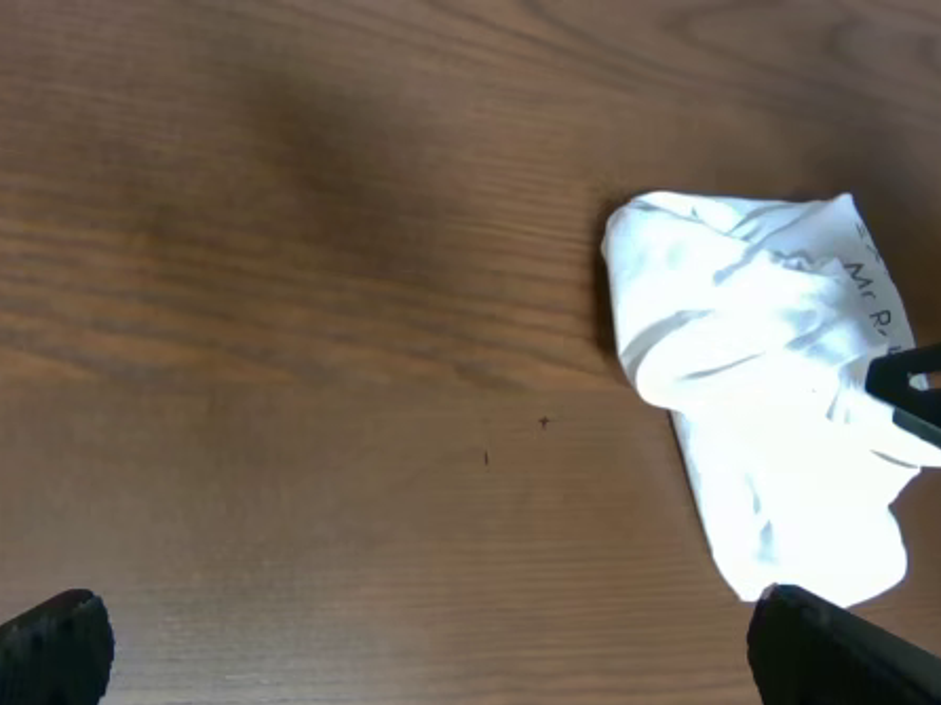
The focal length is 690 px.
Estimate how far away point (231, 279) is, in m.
0.325
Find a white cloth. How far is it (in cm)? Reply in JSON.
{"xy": [754, 294], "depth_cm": 33.8}
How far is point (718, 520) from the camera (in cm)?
36.6
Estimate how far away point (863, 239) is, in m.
0.392
